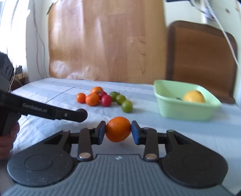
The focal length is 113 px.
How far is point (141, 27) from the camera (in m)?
0.417
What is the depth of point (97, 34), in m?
0.503
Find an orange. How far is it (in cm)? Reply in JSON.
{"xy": [118, 131], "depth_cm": 12.5}
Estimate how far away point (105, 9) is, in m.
0.433
